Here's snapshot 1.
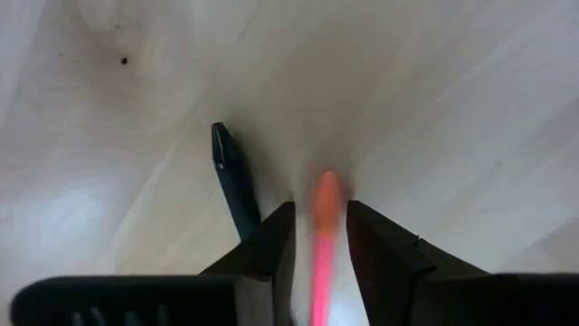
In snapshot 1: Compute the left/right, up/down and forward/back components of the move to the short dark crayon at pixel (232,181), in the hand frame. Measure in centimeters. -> Travel 3.0 cm left, 1.6 cm up and 0.4 cm back.
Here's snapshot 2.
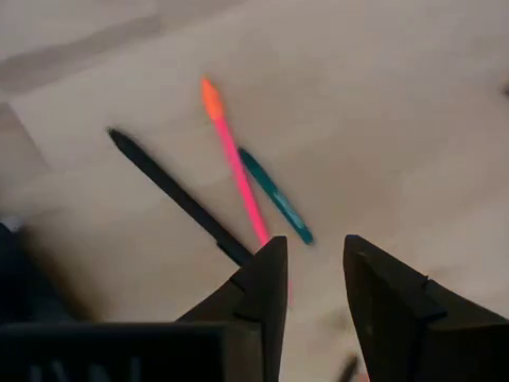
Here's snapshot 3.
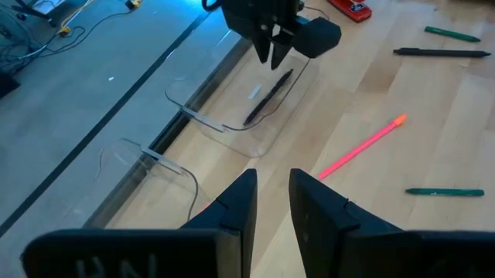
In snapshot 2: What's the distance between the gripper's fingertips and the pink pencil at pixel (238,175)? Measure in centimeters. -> 14.0 cm away.
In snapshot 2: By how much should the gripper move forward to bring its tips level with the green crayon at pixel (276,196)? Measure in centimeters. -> Approx. 13.3 cm.
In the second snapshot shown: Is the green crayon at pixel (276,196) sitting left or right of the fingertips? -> For the green crayon at pixel (276,196), it's left.
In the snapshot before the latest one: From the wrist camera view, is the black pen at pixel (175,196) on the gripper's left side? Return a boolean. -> true
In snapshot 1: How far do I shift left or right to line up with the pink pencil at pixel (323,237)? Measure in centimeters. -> Just about 0.3 cm right.
